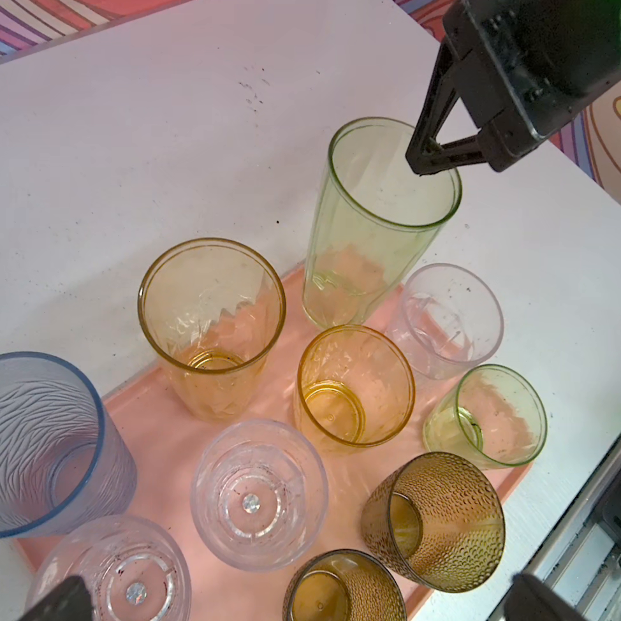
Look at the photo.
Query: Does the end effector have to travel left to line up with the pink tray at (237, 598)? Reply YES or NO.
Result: YES
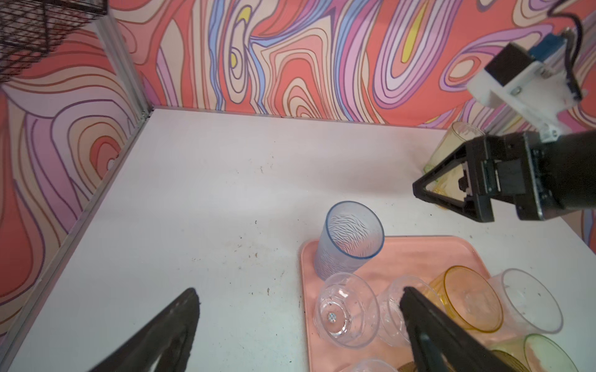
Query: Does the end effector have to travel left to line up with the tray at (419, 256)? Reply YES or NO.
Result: NO
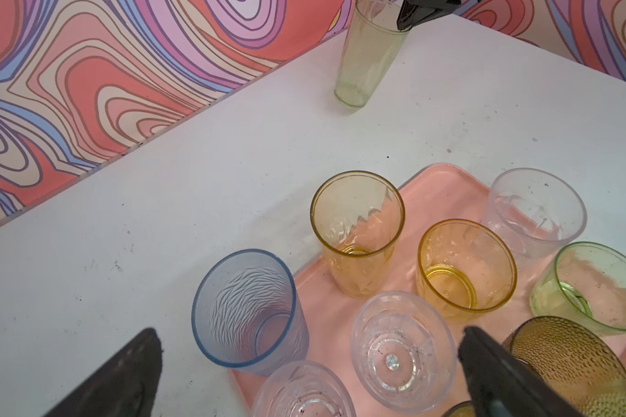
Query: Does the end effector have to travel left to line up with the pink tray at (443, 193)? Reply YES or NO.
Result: NO
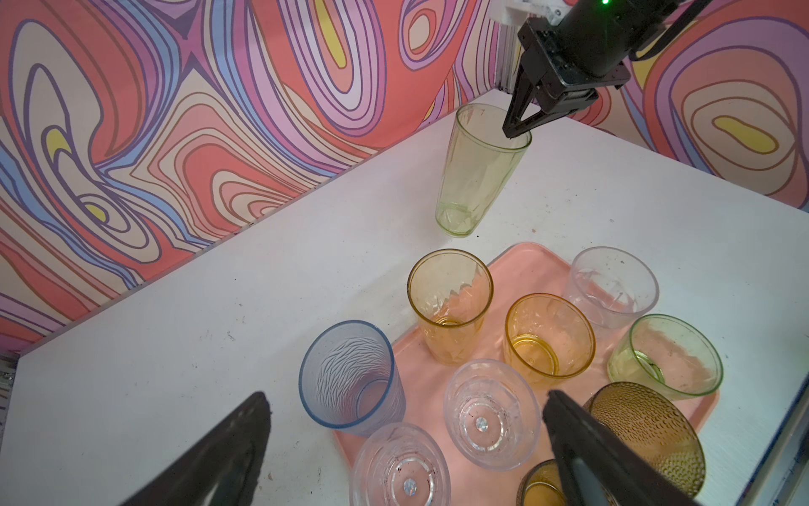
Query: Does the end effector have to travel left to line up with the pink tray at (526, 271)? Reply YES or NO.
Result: NO
